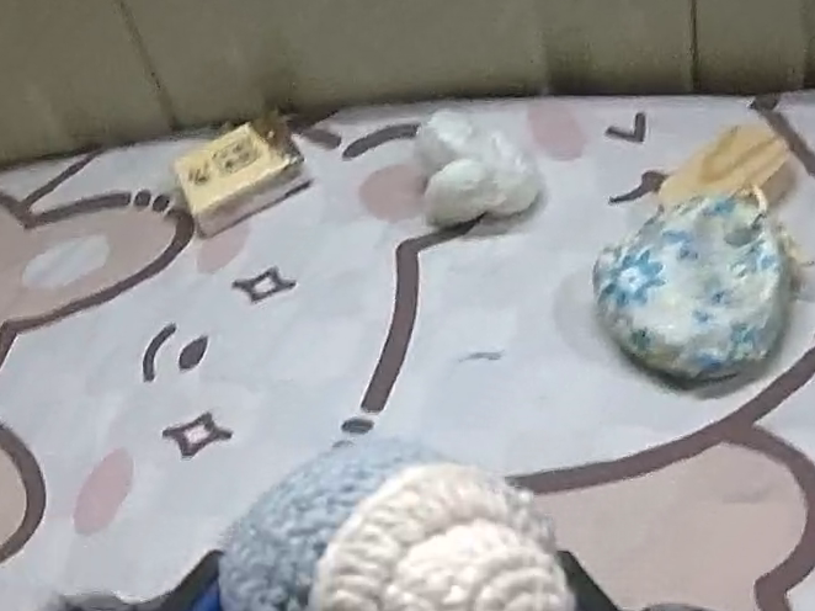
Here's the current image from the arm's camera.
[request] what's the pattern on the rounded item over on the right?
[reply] It has blue flowers on a pale background.
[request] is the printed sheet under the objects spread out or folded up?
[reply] Spread out flat
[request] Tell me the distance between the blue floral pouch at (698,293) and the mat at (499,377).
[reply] 9.8 cm.
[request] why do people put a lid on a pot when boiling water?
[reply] It traps heat so the water boils faster.
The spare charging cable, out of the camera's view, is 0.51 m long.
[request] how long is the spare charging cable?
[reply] 0.51 m
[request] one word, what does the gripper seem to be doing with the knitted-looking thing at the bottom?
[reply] Grasping
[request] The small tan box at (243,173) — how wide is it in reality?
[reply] 7.6 cm.
